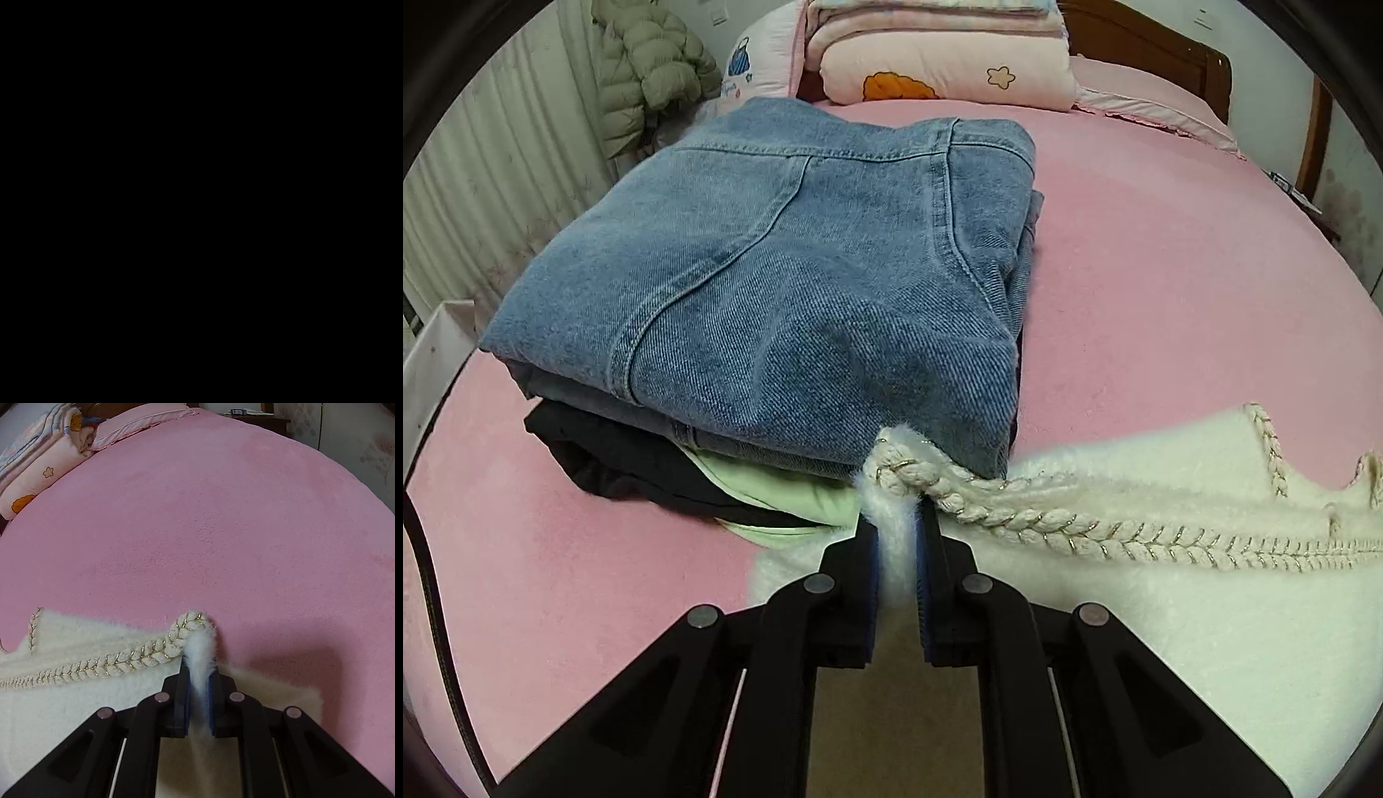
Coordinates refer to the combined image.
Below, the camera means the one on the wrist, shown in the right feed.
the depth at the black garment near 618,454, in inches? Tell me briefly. The distance between the lens and the black garment near 618,454 is 5.7 inches.
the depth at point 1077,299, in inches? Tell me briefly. The distance between the lens and point 1077,299 is 8.4 inches.
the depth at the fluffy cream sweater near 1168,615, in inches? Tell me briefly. The distance between the lens and the fluffy cream sweater near 1168,615 is 3.6 inches.
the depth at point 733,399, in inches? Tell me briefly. The distance between the lens and point 733,399 is 4.1 inches.
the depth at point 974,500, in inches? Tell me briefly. The distance between the lens and point 974,500 is 4.3 inches.
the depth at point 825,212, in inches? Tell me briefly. The distance between the lens and point 825,212 is 6.2 inches.
